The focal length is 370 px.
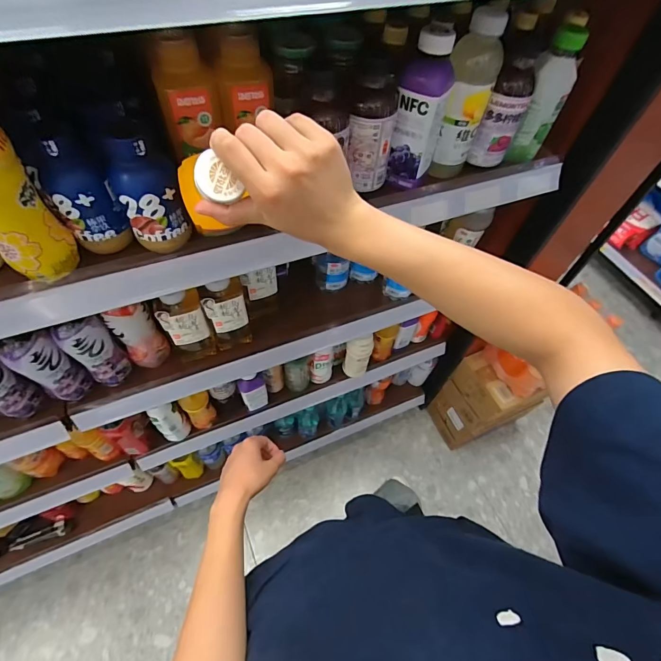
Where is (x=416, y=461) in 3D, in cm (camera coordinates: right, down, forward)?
(35.1, 53.2, 152.2)

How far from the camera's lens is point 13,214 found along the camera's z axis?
354 mm

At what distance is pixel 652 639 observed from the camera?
155 mm

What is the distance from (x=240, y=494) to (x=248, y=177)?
0.382 metres

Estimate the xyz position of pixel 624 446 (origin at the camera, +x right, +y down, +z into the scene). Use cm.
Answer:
(16.9, 6.7, 21.6)

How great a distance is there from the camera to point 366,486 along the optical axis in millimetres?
1461

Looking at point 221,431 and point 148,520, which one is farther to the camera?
point 148,520

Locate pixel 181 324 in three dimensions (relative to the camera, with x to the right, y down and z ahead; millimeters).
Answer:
(-246, -11, 617)

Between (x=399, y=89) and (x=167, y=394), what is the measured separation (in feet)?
2.292

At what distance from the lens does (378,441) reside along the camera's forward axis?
5.039 ft

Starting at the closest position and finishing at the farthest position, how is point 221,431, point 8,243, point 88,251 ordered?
1. point 8,243
2. point 88,251
3. point 221,431

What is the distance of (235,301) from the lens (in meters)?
0.636

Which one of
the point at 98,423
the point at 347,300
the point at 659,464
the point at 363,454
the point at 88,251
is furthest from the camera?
the point at 363,454

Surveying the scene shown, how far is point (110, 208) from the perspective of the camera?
0.414 meters

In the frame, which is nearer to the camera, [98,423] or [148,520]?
[98,423]

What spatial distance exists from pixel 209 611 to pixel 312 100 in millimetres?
540

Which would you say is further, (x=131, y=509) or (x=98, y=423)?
(x=131, y=509)

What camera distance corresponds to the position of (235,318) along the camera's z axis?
660 mm

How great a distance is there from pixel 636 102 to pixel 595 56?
0.098 metres

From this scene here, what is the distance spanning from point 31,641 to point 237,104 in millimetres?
1635

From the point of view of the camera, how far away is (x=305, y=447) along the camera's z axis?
1.453 metres

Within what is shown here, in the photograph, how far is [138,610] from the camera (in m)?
1.192

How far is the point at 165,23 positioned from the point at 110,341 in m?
0.443
